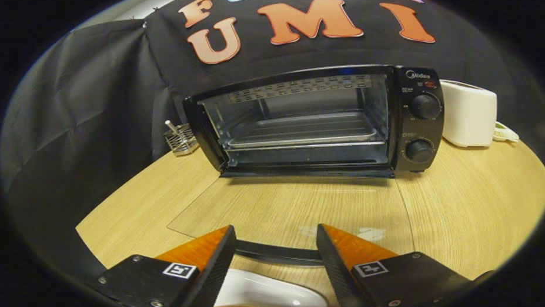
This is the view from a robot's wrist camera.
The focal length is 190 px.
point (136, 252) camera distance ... 21 cm
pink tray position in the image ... not in the image
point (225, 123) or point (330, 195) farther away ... point (225, 123)
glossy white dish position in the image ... (278, 300)
